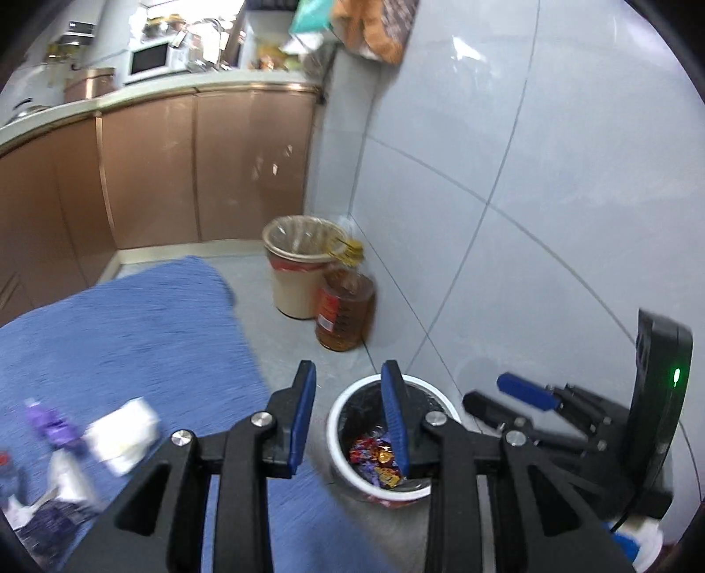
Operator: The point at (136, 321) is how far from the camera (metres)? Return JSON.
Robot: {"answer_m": 0.242}
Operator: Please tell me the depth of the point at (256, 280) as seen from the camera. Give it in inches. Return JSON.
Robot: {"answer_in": 41.5}
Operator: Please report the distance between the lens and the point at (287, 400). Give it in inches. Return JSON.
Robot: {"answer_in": 3.5}
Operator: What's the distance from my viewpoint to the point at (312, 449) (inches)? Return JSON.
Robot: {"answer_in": 23.6}
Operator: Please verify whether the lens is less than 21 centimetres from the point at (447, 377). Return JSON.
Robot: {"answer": false}
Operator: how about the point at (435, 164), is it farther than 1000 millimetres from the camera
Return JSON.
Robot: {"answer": false}
